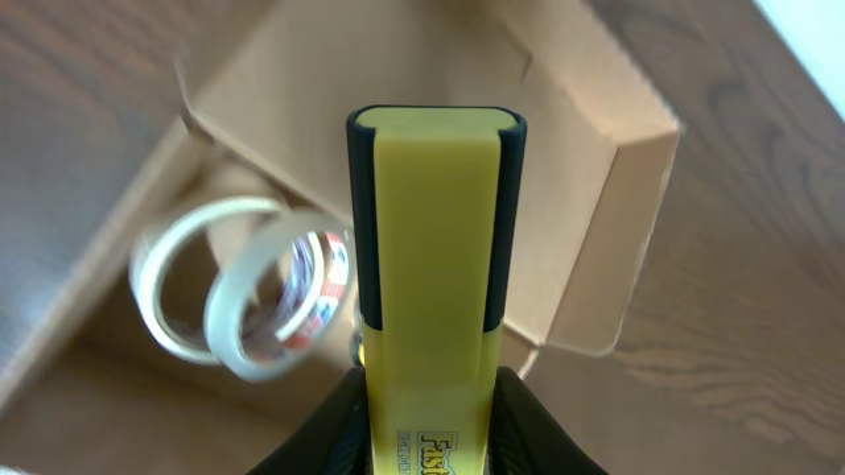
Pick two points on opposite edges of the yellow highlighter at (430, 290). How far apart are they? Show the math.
Real span ~ 2.4 cm
Edges: (359, 290), (505, 290)
Span in the image = 505 - 359 = 146 px
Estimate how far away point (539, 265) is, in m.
0.233
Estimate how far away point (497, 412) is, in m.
0.076
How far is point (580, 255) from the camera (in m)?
0.241
